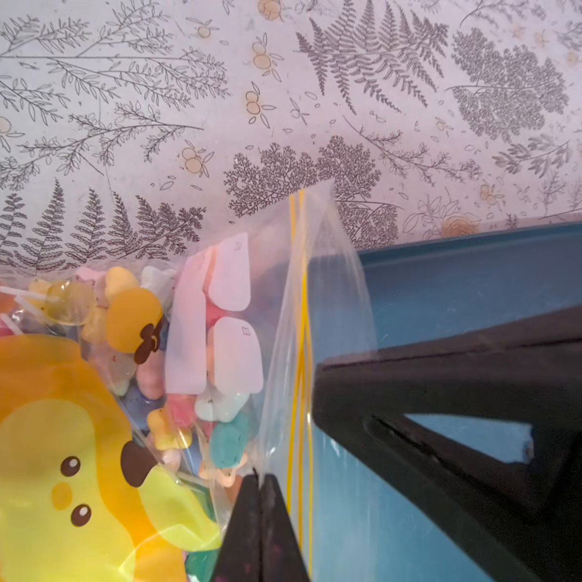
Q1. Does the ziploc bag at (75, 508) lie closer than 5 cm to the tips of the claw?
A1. Nope

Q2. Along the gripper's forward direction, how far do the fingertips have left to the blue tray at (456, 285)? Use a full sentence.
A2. The approach-axis offset between the TCP and the blue tray at (456, 285) is 15.7 cm.

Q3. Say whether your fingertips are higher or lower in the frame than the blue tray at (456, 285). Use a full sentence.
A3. The fingertips are lower in the frame.

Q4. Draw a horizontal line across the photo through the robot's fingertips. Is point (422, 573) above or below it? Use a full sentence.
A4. In the photo, point (422, 573) is below the robot's fingertips.

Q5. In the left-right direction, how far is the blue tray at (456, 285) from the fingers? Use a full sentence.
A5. The left/right displacement of the blue tray at (456, 285) relative to the tool tip is 14.3 cm to the right.

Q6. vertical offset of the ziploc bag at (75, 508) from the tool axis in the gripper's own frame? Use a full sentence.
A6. The TCP, moving up or down in the gripper frame to center on the ziploc bag at (75, 508), needs to go 3.7 cm down.

